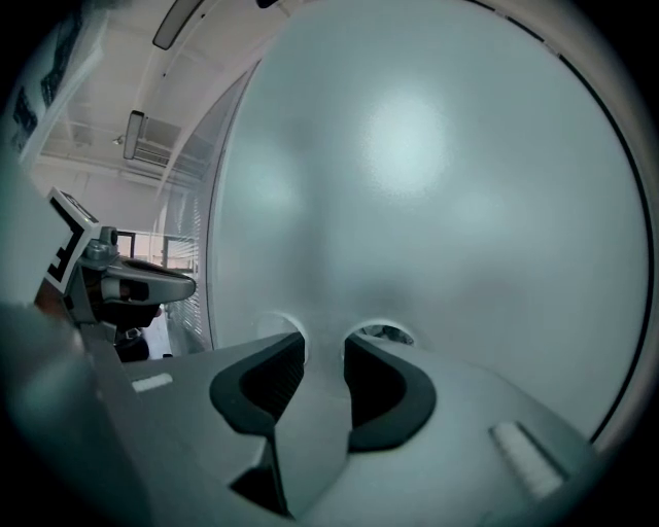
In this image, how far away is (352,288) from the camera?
0.727 feet

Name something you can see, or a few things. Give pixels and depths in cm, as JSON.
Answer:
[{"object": "frosted pane", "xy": [432, 186], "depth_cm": 19.2}]

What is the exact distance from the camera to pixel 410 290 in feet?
0.659

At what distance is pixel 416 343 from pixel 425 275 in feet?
0.304

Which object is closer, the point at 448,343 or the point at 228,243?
the point at 448,343

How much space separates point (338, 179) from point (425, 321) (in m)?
0.264

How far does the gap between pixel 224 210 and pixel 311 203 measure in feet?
1.008

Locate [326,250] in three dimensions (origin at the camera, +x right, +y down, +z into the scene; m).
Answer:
(-0.002, -0.013, 0.257)

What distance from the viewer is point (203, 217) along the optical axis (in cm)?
46.9

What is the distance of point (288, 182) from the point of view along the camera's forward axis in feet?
0.866

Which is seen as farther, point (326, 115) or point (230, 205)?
point (230, 205)

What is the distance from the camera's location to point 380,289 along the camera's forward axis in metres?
0.203

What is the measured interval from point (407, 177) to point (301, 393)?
45.7cm

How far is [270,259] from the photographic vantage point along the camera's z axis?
0.276 metres

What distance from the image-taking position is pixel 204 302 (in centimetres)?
44.2

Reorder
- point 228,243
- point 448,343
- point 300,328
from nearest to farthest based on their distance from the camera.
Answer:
point 448,343
point 300,328
point 228,243

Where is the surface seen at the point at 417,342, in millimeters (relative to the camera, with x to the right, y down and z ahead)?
(117, 110, 173)

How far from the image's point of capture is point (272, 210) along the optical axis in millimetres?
278
